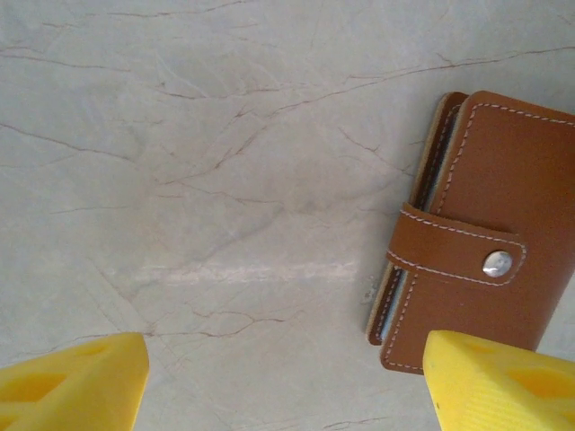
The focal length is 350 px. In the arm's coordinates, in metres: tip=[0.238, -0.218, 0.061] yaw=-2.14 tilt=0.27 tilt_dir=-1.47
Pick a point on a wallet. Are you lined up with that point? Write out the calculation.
Wallet: pixel (482, 249)
Spot straight below the gripper: (259, 275)
Error right in the picture ≈ 0.073 m
Error up in the picture ≈ 0.016 m
Picture right, in the arm's axes = (cos(yaw), sin(yaw)) = (cos(-2.14), sin(-2.14)) = (-0.539, -0.842)
Picture up, in the arm's axes = (-sin(yaw), cos(yaw)) = (0.842, -0.539)
Move = error right × picture right + error up × picture up = 0.073 × (-0.539, -0.842) + 0.016 × (0.842, -0.539) = (-0.026, -0.070) m
Target = tip + move = (0.238, -0.218) + (-0.026, -0.070) = (0.212, -0.288) m
Length of the move = √((-0.026)² + (-0.070)²) = 0.075 m
Lined up (within 0.02 m)? 0.075 ≥ 0.02, so no
